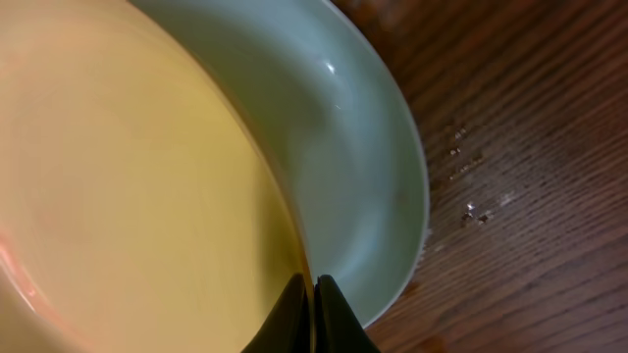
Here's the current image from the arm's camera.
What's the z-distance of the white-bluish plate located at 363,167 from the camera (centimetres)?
Roughly 13.1 cm from the viewpoint.
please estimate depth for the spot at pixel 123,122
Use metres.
The depth is 0.109 m.
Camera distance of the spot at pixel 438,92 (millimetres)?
It's about 116 mm away.
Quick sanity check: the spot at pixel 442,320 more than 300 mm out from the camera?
No
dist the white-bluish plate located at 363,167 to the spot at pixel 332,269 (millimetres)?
They're about 56 mm apart.
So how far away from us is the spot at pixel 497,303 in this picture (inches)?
It's roughly 5.9 in from the lens.
